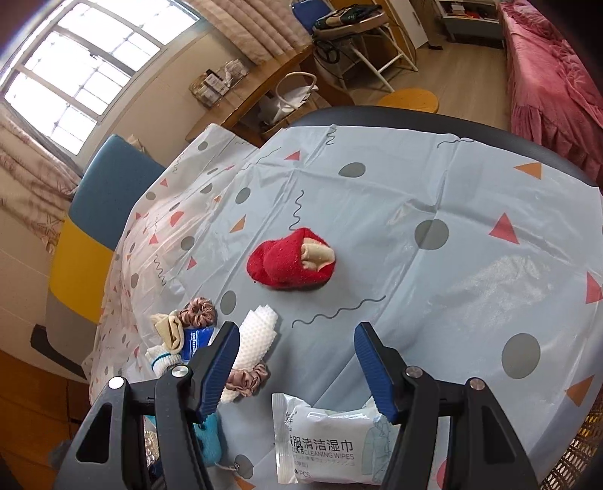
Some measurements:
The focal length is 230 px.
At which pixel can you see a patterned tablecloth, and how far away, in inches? (x=452, y=233), 6 inches
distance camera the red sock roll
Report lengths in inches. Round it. 8 inches
